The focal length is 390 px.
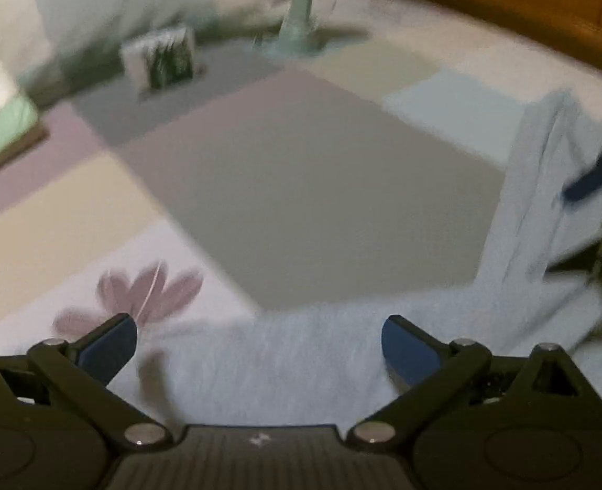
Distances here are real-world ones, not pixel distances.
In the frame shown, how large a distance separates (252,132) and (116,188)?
132 millimetres

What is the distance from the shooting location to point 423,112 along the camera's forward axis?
1.211ft

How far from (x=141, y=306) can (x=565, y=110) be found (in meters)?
0.437

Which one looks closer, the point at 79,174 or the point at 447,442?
the point at 447,442

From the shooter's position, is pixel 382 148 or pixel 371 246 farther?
pixel 382 148

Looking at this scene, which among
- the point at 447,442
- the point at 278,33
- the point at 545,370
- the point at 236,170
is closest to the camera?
the point at 447,442

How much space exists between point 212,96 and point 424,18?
0.488 metres

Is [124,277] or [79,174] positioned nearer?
[124,277]

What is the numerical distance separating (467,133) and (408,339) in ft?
0.938

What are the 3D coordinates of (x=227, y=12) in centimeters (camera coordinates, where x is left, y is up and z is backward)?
(9.8, 33.0, -48.0)

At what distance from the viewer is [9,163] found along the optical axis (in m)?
0.332

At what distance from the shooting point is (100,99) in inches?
16.24

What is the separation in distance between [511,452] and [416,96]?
0.404m

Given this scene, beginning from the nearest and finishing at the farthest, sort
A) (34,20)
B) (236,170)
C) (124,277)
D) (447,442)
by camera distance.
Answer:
1. (447,442)
2. (124,277)
3. (236,170)
4. (34,20)

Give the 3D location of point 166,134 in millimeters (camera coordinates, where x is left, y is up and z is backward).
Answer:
(126, 105, -346)

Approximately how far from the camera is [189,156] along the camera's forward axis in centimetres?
31.8

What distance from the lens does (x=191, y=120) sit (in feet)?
1.182

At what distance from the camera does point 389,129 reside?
344 millimetres

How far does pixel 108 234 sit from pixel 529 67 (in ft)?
1.969

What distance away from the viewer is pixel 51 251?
0.813 ft

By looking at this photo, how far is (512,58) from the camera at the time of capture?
0.501 metres

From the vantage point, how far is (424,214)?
0.267 metres

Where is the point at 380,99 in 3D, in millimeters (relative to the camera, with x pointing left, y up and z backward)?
(-86, 151, -385)
